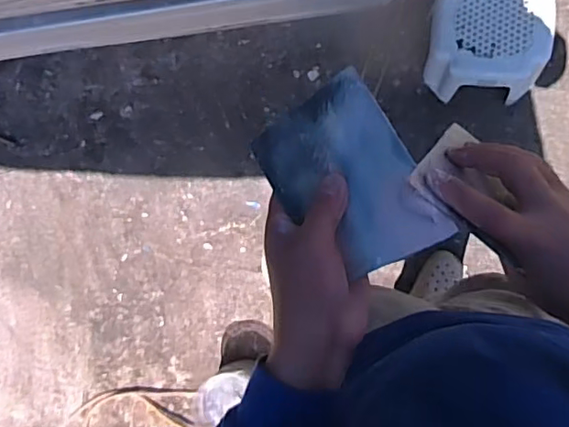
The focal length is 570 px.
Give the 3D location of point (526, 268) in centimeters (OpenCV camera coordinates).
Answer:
(16.4, 3.7, 38.3)

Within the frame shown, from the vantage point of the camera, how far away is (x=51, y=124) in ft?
5.590

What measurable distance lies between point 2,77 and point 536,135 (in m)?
1.573

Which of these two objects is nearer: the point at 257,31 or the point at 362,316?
the point at 362,316

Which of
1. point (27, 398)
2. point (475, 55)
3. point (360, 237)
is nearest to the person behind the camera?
point (360, 237)

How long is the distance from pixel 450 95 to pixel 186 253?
0.824 m

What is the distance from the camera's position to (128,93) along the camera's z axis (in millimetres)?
1665

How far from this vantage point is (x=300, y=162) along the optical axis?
0.423 metres

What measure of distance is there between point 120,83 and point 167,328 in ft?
2.386

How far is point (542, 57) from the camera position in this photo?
52.22 inches

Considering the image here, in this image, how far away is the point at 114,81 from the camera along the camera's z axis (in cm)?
167.7

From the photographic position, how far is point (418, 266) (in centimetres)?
143.0

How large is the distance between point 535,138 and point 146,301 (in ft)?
3.742

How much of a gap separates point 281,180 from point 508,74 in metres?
1.100

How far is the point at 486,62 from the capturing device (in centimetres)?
133.6

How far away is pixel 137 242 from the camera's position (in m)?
1.599

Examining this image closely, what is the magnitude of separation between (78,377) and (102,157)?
641 millimetres

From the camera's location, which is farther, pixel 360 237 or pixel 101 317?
pixel 101 317

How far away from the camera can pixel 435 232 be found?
376mm

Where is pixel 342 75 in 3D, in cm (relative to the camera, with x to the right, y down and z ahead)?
(4.3, -10.2, 41.8)

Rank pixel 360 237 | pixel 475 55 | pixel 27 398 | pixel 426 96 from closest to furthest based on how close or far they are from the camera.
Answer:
pixel 360 237
pixel 475 55
pixel 426 96
pixel 27 398

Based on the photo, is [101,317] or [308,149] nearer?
[308,149]

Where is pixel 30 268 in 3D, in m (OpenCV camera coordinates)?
(-0.763, 0.167, 1.702)
